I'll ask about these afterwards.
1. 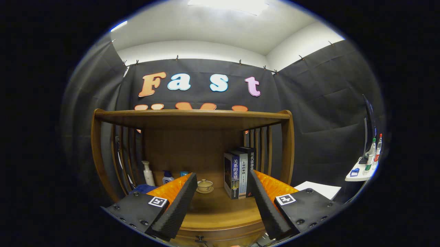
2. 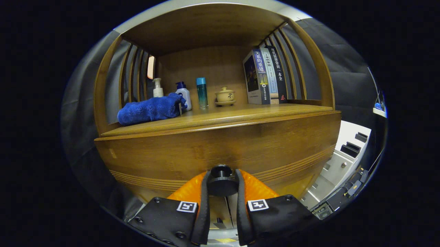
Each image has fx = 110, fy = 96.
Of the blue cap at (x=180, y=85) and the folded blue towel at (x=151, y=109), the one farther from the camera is the blue cap.
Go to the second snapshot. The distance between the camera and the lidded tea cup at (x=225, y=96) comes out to 414 mm.
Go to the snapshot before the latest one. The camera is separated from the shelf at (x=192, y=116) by 242 mm.
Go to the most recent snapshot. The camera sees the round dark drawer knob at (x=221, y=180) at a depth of 110 mm.
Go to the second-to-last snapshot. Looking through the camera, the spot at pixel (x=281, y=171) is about 277 mm away.
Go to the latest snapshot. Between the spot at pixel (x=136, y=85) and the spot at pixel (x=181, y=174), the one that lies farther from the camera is the spot at pixel (x=136, y=85).
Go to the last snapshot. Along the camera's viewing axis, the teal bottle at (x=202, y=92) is 416 mm out.
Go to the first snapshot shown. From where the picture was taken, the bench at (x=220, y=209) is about 328 mm away.
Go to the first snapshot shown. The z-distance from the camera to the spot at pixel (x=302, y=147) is 945 mm.
